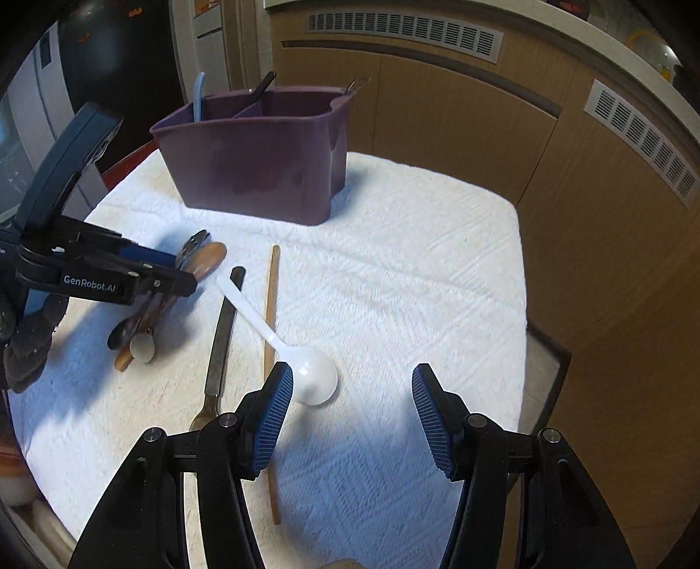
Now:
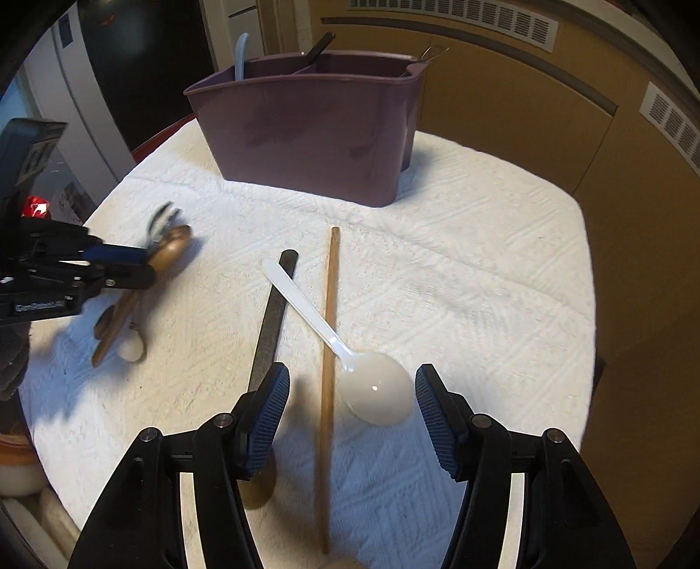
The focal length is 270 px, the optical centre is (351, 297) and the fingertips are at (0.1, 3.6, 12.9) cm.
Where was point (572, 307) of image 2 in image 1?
[496, 299]
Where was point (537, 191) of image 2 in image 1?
[467, 198]
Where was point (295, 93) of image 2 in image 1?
[237, 134]
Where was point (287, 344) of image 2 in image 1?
[237, 343]
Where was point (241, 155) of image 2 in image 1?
[199, 185]
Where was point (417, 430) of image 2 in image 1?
[346, 410]
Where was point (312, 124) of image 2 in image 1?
[253, 158]
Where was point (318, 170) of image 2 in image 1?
[262, 197]
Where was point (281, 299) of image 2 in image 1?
[231, 308]
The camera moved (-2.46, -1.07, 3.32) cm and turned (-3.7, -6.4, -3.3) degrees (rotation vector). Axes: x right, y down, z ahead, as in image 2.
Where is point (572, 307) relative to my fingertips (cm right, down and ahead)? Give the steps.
In image 1: (496, 299)
Lens distortion: too large to triangulate
Depth ≈ 15.7 cm
Right of the camera ≈ 17.1 cm
Down from the camera ≈ 0.8 cm
Offset = (right, down, depth) − fingertips = (17.1, 0.8, 15.7) − (0.1, 3.6, 12.9) = (17.0, -2.8, 2.8) cm
Is that point where the fingertips would close? no
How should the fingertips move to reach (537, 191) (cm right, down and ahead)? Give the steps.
In image 1: (467, 198)
Lens distortion: too large to triangulate
Depth ≈ 21.7 cm
Right of the camera ≈ 19.5 cm
Down from the camera ≈ -11.0 cm
Offset = (right, down, depth) − fingertips = (19.5, -11.0, 21.7) − (0.1, 3.6, 12.9) = (19.4, -14.6, 8.8) cm
Is that point where the fingertips would close? no
